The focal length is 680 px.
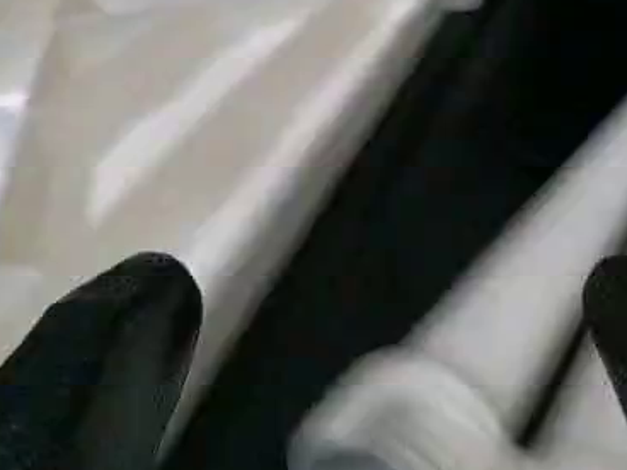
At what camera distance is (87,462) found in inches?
2.59

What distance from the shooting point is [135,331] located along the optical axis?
0.08 m

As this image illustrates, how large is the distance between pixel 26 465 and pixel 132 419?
0.02m

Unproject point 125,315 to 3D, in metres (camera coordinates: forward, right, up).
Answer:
(0.078, -0.021, -0.009)

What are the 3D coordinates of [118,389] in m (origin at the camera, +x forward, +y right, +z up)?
(0.072, -0.021, -0.016)

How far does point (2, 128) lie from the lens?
335 mm

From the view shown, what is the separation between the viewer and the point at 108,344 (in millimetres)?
73

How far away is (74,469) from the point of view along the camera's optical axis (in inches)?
2.49

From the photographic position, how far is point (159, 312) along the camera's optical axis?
84 mm

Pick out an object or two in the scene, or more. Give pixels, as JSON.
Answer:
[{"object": "tabletop", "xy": [326, 264]}]

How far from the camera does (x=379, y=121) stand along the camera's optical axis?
0.39 meters

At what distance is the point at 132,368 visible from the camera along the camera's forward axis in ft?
0.25
